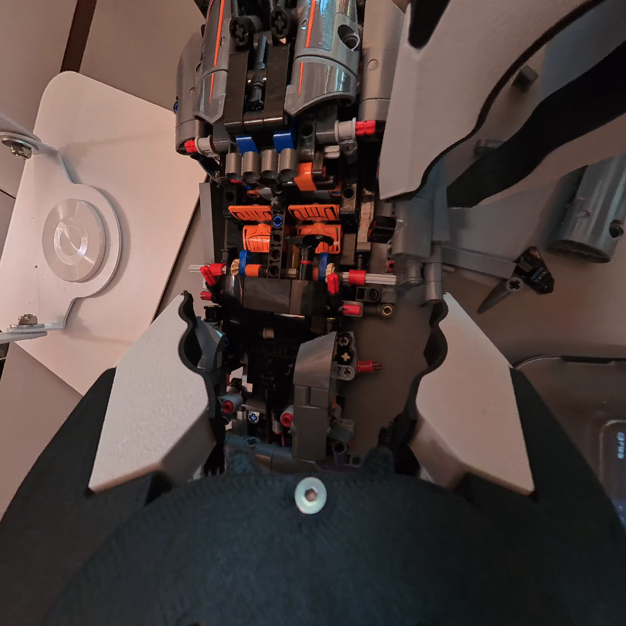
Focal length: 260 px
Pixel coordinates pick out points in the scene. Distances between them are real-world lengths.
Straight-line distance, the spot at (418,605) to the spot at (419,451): 34 millimeters.
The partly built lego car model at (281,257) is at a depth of 127 millimeters.
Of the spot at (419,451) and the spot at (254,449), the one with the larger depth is the spot at (254,449).
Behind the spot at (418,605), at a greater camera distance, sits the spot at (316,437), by 74 millimeters.
